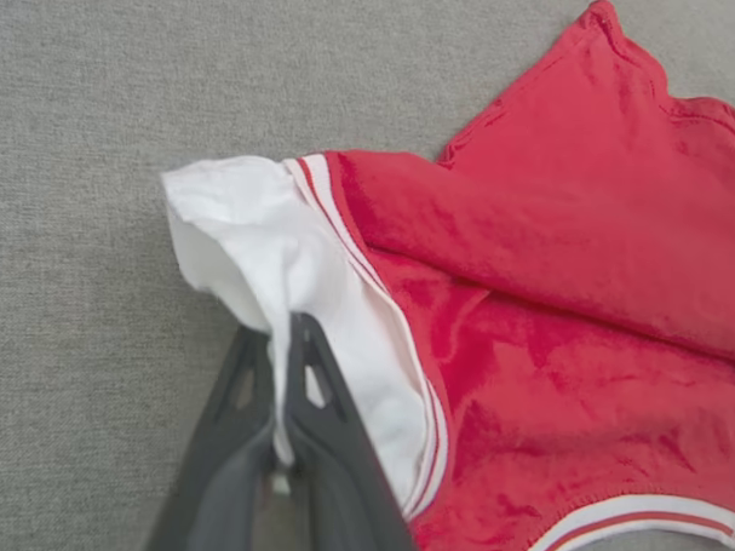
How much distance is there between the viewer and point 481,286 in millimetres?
251

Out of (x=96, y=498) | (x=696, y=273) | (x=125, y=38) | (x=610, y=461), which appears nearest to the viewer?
(x=96, y=498)

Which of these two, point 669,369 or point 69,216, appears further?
point 669,369

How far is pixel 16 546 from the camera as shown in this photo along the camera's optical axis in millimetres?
154

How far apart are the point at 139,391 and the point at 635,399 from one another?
0.203 m

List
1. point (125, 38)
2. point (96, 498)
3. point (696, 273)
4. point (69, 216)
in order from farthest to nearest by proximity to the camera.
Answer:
point (696, 273) > point (125, 38) > point (69, 216) > point (96, 498)

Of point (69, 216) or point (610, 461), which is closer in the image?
point (69, 216)

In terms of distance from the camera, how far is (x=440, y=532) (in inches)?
8.48

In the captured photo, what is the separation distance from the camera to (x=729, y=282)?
0.317 m

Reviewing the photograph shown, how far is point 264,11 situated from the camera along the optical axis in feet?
0.902

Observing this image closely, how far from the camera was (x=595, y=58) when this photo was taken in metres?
0.374

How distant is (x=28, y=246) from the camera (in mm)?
181

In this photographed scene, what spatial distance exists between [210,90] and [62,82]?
0.059 metres

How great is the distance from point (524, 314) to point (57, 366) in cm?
18.6

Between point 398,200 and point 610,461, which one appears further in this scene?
point 610,461

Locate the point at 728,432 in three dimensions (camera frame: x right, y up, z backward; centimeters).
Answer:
(16.1, -7.2, -29.5)

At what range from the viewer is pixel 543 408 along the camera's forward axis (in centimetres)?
24.2

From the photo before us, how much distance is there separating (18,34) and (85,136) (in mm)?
51

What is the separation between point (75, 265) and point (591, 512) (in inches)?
8.70

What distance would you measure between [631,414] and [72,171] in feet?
0.791

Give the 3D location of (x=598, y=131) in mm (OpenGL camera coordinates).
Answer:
(122, 77, -346)

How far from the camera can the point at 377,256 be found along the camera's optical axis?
22.8cm

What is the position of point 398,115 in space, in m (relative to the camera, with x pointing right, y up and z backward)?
(0.014, 0.075, -0.286)
